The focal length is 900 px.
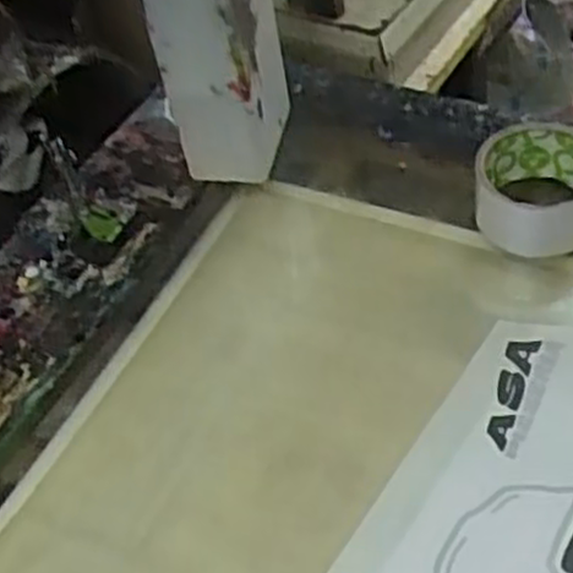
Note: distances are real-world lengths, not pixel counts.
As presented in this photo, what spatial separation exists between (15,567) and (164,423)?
0.12 meters

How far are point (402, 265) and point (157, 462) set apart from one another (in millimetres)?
227

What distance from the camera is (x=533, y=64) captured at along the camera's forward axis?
1521mm

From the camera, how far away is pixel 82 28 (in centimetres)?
92.0

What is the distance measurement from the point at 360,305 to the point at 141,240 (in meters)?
0.16

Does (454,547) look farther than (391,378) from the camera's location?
No

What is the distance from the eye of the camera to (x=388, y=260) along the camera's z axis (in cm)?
66.5

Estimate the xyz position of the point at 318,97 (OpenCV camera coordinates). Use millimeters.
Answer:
(27, -153, 730)

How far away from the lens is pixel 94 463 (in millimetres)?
574

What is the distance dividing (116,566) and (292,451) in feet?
0.42

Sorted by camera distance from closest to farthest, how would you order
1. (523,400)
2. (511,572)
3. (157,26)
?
1. (511,572)
2. (523,400)
3. (157,26)

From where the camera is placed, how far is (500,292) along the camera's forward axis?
627 mm

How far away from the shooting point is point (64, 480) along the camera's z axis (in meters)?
0.57

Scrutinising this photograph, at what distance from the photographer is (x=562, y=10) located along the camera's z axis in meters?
1.54

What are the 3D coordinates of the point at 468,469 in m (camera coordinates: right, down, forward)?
(0.105, 0.106, 0.508)

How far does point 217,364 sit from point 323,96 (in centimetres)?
24.6

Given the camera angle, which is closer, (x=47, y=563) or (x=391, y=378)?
(x=47, y=563)

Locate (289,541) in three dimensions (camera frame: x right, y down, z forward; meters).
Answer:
(0.002, 0.154, 0.537)

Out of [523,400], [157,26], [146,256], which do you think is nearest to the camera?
[523,400]

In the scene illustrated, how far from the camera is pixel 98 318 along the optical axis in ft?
2.02

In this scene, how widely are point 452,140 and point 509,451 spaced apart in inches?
10.69

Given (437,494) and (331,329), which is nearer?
(437,494)

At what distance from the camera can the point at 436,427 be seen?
0.53m
